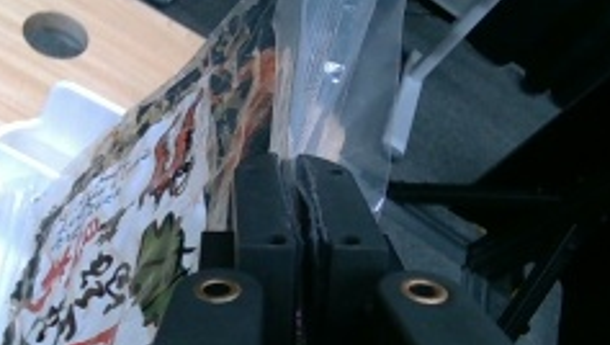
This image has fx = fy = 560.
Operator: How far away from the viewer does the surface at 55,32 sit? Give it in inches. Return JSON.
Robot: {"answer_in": 16.3}
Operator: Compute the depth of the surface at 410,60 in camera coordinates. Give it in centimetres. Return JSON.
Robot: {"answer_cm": 169.6}
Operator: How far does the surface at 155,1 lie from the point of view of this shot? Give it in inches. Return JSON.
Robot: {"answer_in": 54.3}
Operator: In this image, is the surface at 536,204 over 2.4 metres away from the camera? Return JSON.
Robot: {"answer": false}
